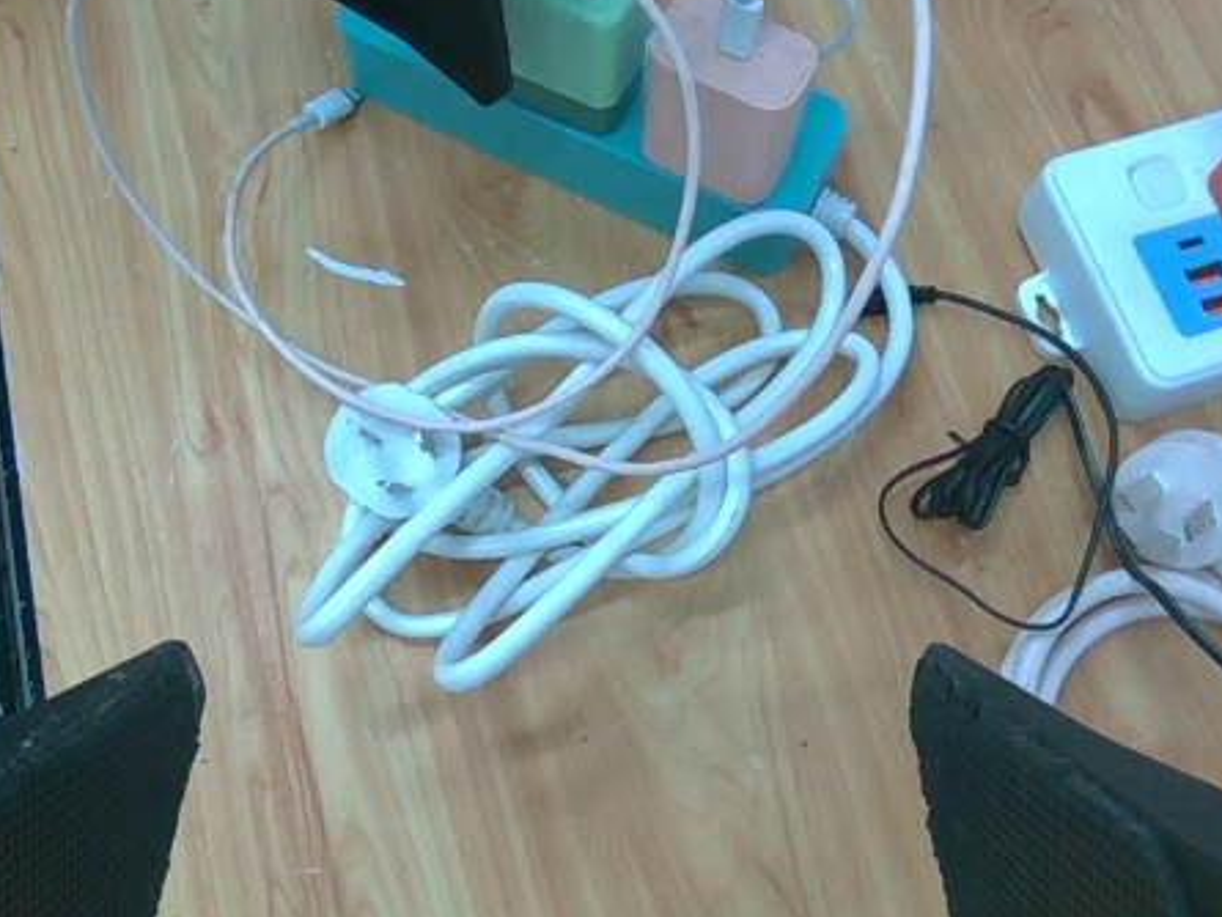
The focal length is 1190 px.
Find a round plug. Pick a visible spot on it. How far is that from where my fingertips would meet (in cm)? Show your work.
Where the fingertips would meet: pixel (551, 675), depth ≈ 14.9 cm
Round plug: pixel (394, 459), depth ≈ 30.2 cm
Forward = object depth − fingertip depth = 30.2 − 14.9 = 15.3 cm
Right of the fingertips ≈ -4.6 cm
Down from the fingertips ≈ -3.5 cm
Total distance = √(forward² + right² + down²) = √(15.3² + (-4.6)² + (-3.5)²) = 16.4 cm
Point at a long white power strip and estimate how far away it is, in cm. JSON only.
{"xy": [1121, 190], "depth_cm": 34.5}
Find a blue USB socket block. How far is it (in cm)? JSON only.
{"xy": [1195, 259], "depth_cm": 33.7}
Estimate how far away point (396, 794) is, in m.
0.322
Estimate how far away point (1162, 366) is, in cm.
32.8
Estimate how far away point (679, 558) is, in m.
0.310
